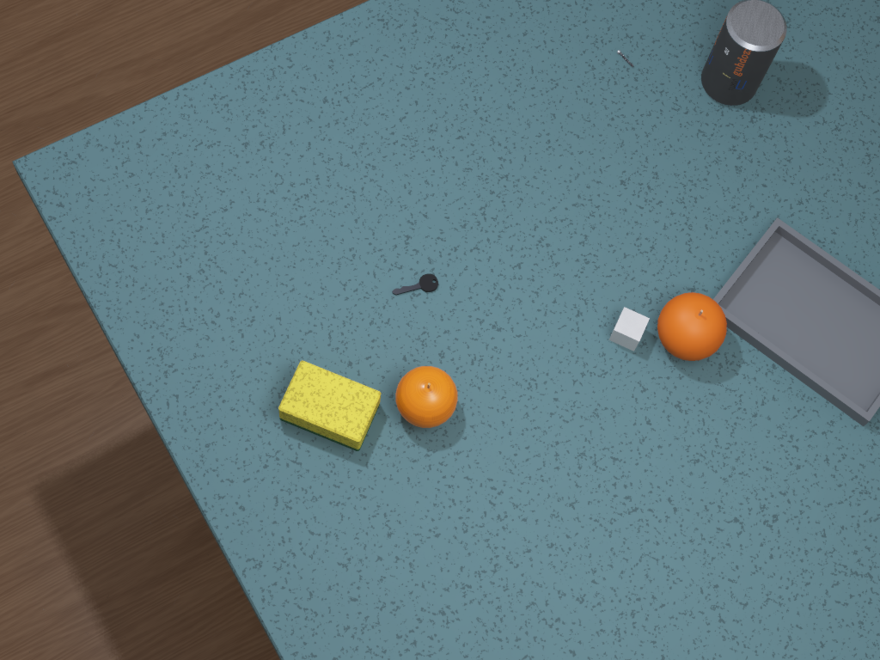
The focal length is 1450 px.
distance from the can seen at (743, 51) to the key seen at (422, 284) is roughly 0.43 m
A string stretched from the surface at (320, 274) to the tray seen at (809, 318) would measure 0.53 m.
The distance from the surface at (719, 326) to the cube seen at (629, 329) is 0.09 m.
The camera depth at the key seen at (422, 284) is 1.54 m.
The range from the camera to the can seen at (743, 51) is 1.55 m.
The segment joining the surface at (764, 361) and the surface at (440, 397) has a length of 0.36 m.
Looking through the camera, the cube seen at (629, 329) is about 1.51 m away.
The camera is separated from the tray seen at (809, 318) by 1.56 m.
